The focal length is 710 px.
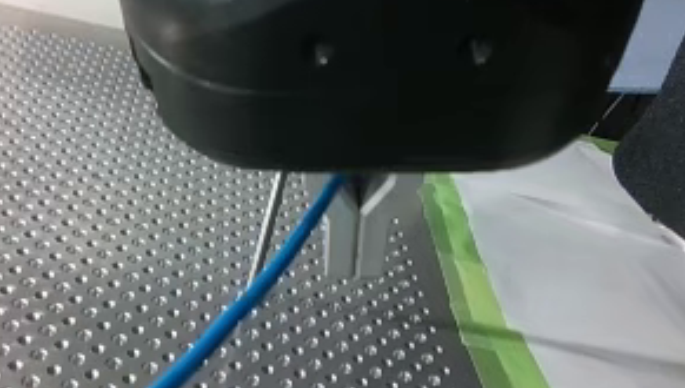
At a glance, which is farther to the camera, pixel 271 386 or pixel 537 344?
pixel 537 344

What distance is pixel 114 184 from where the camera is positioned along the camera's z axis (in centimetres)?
55.2

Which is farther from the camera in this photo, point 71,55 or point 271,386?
point 71,55

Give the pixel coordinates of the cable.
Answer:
(184, 363)

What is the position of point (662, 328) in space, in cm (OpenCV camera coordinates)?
(26.3, 11.1, 60.2)

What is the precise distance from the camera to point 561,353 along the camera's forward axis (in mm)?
527

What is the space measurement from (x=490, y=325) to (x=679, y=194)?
0.43 meters

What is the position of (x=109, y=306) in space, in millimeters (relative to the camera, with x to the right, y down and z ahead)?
(-145, 70, 437)

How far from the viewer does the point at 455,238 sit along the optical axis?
0.63m

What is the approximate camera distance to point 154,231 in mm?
513

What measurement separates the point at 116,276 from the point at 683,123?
2.250 ft

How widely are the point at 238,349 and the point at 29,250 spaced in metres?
0.15

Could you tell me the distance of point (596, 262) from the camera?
0.67 metres

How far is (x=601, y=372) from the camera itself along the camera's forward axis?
1.715 ft

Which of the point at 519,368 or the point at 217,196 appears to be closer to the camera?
the point at 519,368

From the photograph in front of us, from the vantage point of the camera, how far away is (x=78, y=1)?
126.5cm

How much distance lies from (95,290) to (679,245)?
0.59 meters

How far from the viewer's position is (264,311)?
47.0 centimetres
